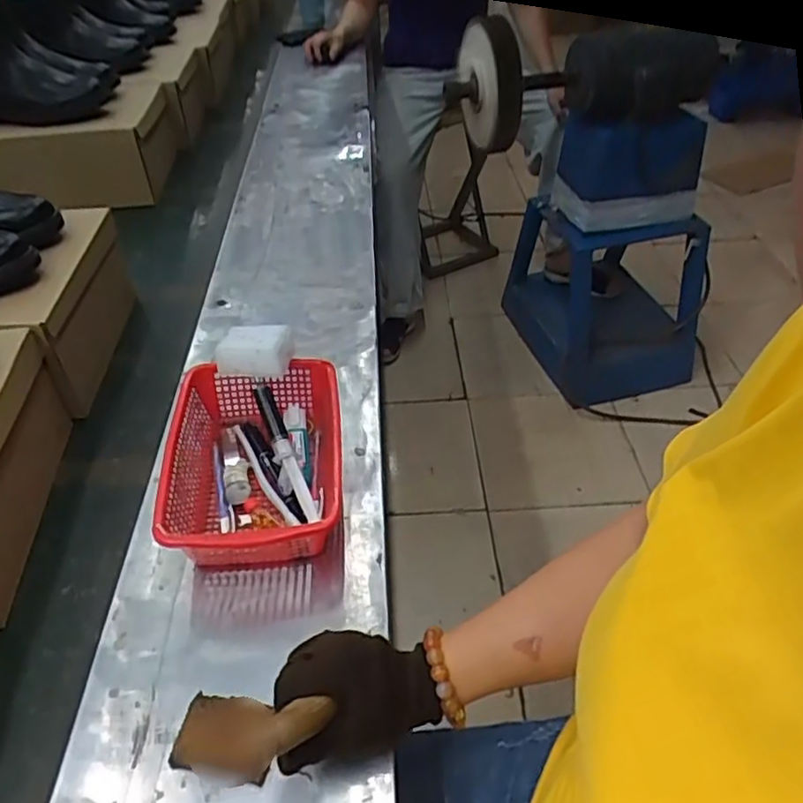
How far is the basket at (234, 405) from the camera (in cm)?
61.2
